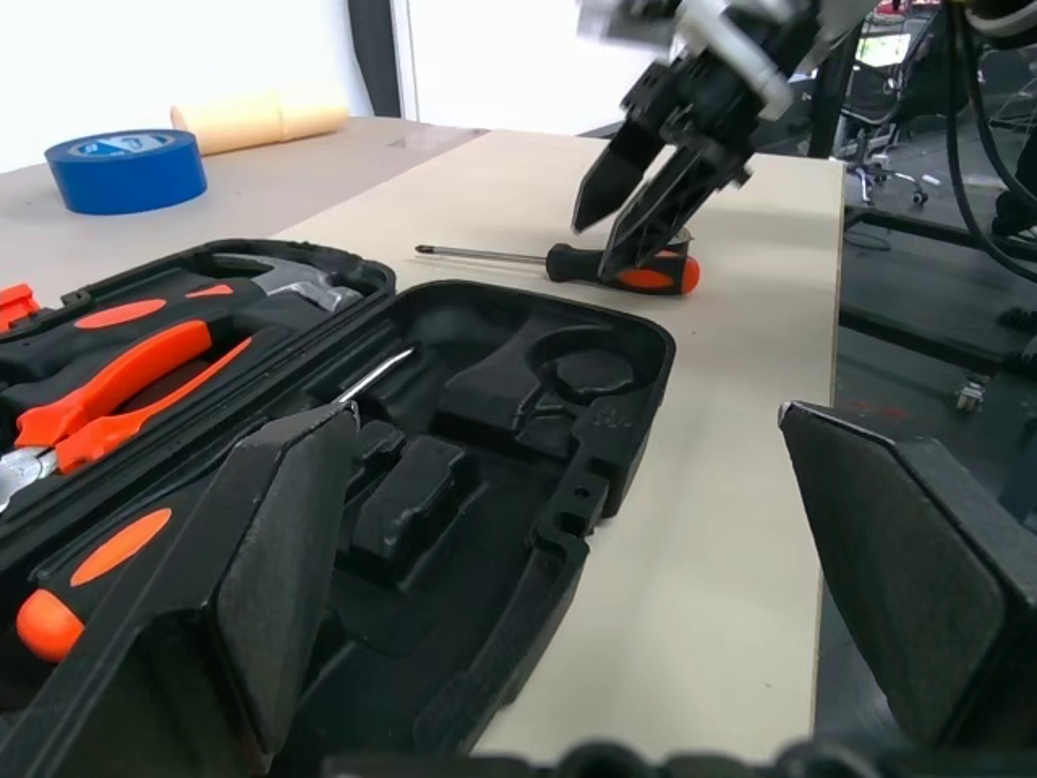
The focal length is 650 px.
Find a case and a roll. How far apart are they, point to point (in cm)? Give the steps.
Case: at (329, 652), depth ≈ 16.8 cm
Roll: at (300, 112), depth ≈ 69.2 cm
Difference across the image ≈ 41.2 cm
Depth difference = 69.2 - 16.8 = 52.4 cm
Straight-line distance = sqrt(difference across the image^2 + depth difference^2) = sqrt(41.2^2 + 52.4^2) = 66.7 cm
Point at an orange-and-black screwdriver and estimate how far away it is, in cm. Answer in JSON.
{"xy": [671, 274], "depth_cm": 35.0}
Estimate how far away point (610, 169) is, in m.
0.332
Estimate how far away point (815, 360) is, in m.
0.303
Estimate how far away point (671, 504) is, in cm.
22.5
